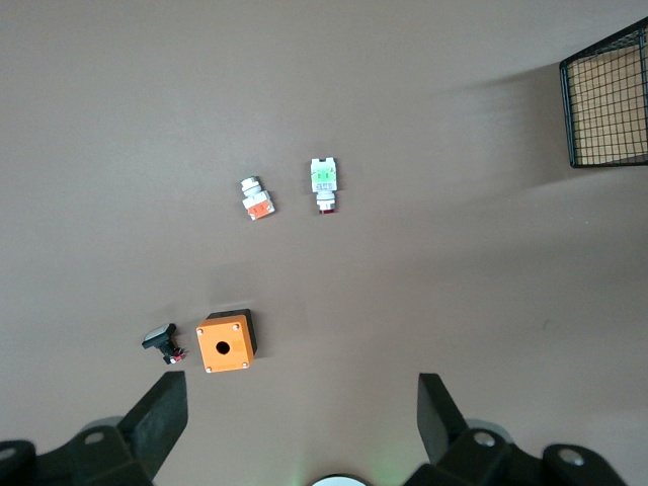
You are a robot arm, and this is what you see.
1. what depth is point 556,460 at
Answer in centimeters.
About 9.6cm.
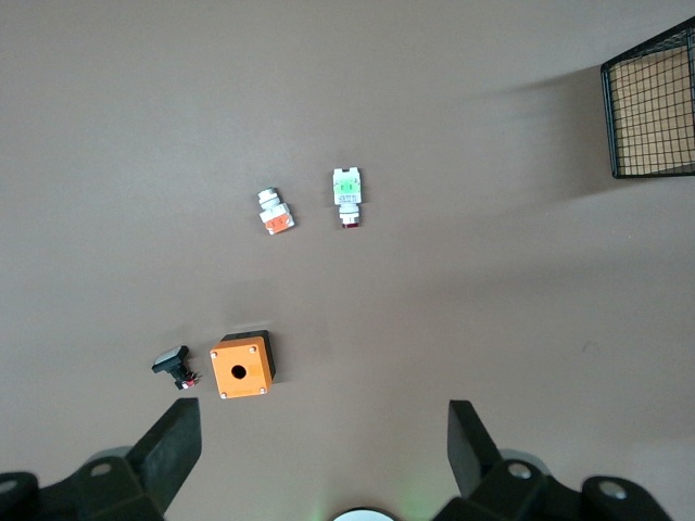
2. what depth is point 127,442 at
Answer in centimeters.
About 70.3cm.
